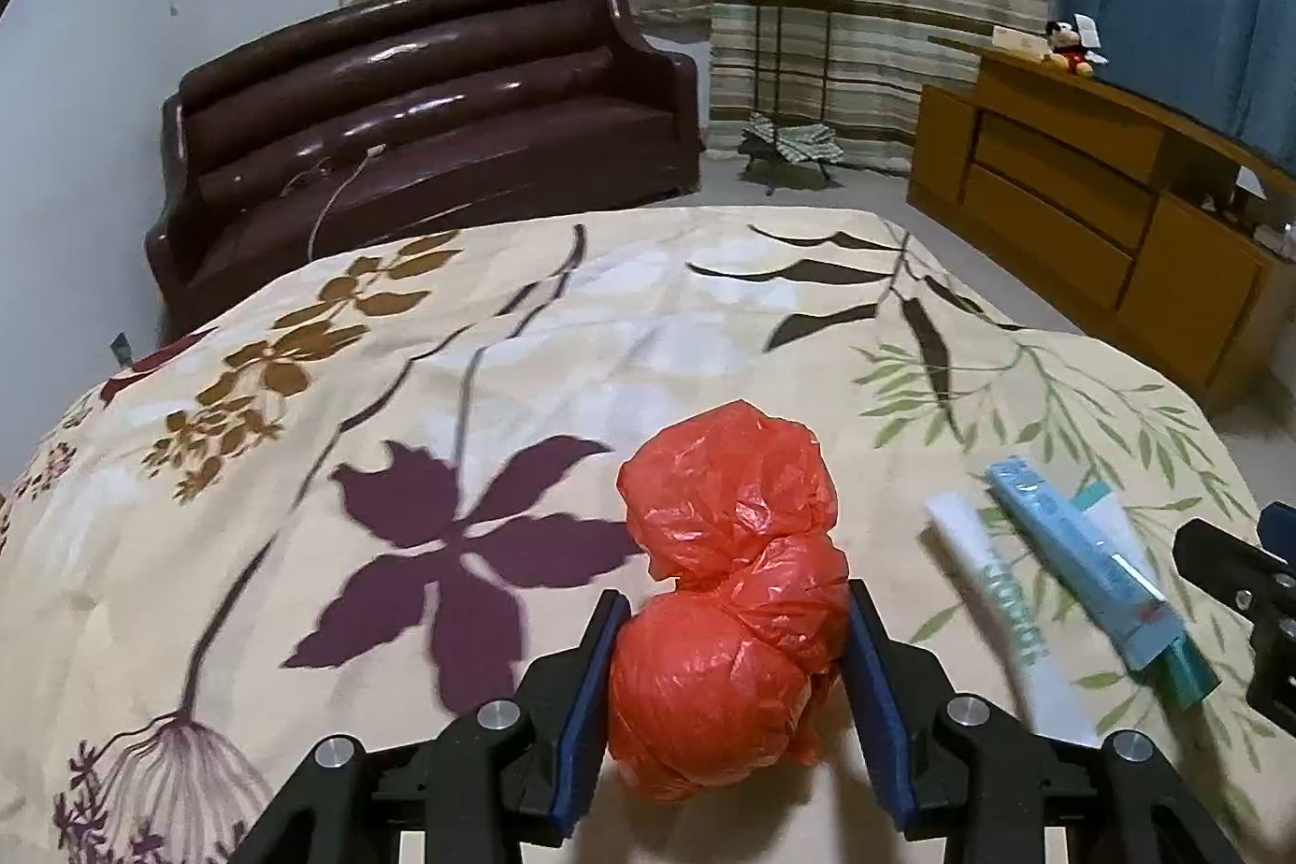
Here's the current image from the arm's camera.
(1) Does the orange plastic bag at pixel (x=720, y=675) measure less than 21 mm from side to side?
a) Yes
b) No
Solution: b
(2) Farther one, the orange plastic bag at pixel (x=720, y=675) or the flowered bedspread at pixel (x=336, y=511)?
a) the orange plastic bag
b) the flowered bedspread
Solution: b
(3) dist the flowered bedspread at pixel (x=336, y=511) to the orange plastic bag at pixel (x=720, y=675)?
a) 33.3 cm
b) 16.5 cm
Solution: b
